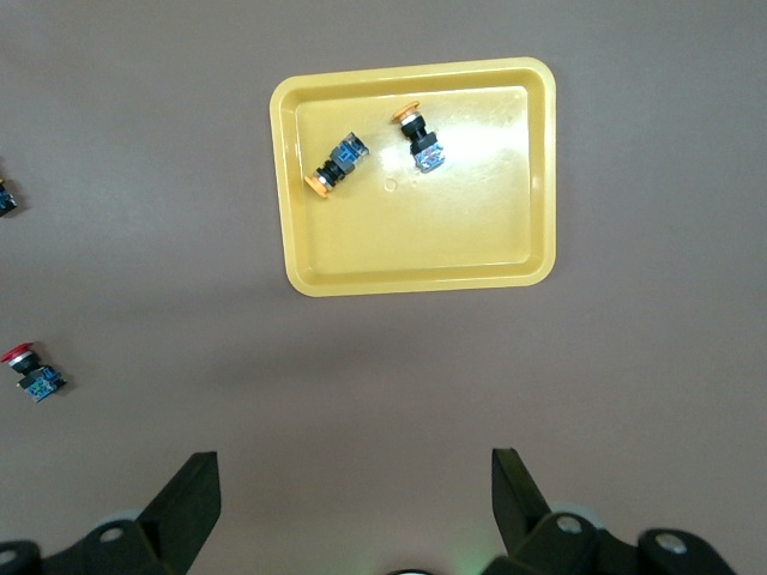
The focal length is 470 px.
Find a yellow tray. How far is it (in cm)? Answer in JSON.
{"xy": [472, 222], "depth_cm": 58.4}
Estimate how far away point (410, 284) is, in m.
0.579
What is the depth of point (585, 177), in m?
0.562
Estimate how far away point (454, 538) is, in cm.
66.8
